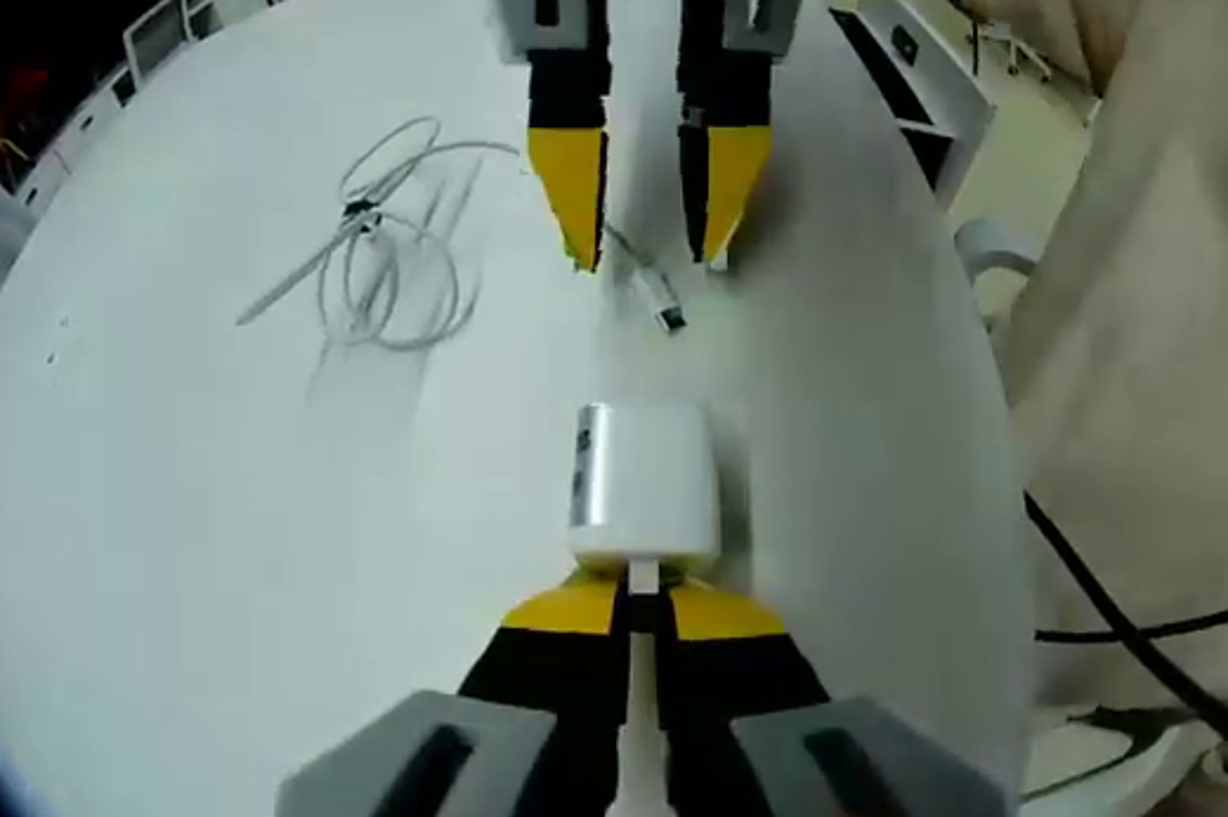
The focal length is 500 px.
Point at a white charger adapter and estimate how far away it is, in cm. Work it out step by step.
Pixel: (638, 478)
Edge pixels: (643, 404), (643, 560)
Size in pixels = 560 - 404 = 156 px
Actual size: about 3.6 cm
Distance = focal length * actual size / size in pixels = 500 * 3.6 / 156 = 11.5 cm
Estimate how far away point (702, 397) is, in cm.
15.9
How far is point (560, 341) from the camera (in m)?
0.17
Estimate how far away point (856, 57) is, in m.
0.28
